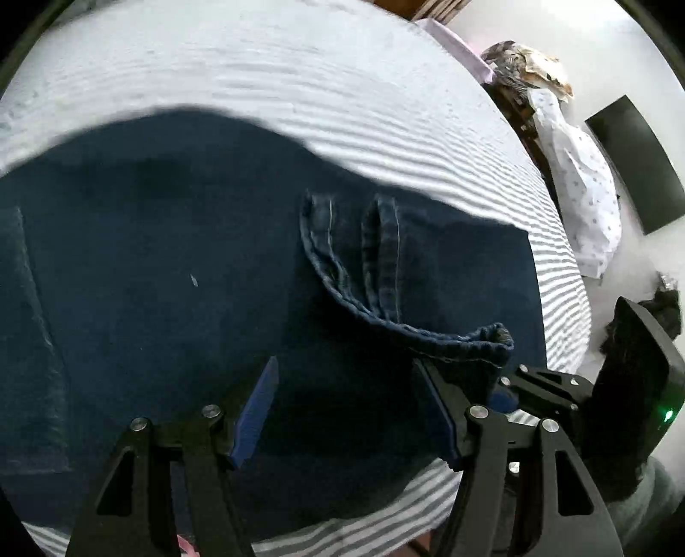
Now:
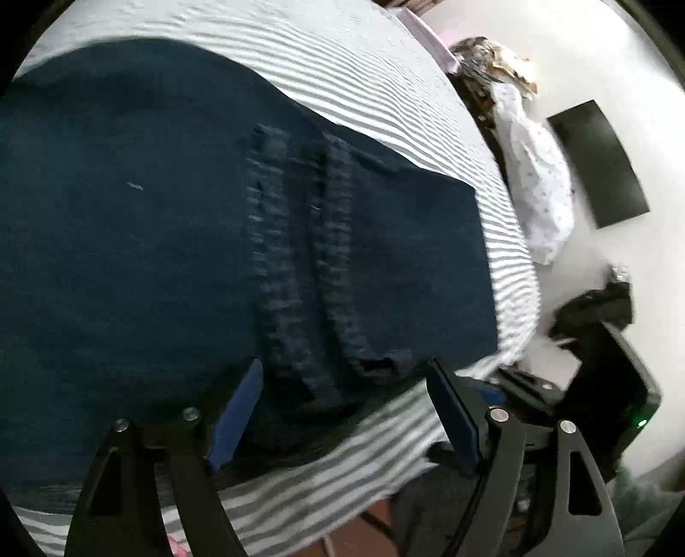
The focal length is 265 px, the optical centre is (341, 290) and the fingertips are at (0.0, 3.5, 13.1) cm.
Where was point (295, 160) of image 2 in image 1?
[347, 224]
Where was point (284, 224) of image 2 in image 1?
[338, 290]
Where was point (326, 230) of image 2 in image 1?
[377, 297]
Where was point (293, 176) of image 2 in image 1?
[346, 242]
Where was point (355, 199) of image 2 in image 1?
[407, 262]
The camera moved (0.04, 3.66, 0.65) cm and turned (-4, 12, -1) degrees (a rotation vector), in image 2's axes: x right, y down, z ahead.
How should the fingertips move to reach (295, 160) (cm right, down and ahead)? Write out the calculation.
In image 1: (347, 224)
Lens distortion: too large to triangulate
Estimated depth ≈ 15.4 cm
Right of the camera ≈ -3.0 cm
Down from the camera ≈ -8.4 cm
From the fingertips = (right, down, depth) − fingertips = (-3.0, -8.4, 15.4) − (0.0, 3.5, 13.1) = (-3.0, -11.9, 2.3) cm
Between the fingers? no
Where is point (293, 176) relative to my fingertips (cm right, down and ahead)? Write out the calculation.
In image 1: (346, 242)
Lens distortion: too large to triangulate
Estimated depth ≈ 15.4 cm
Right of the camera ≈ -3.1 cm
Down from the camera ≈ -7.1 cm
From the fingertips = (right, down, depth) − fingertips = (-3.1, -7.1, 15.4) − (0.0, 3.5, 13.1) = (-3.1, -10.6, 2.3) cm
Between the fingers? no
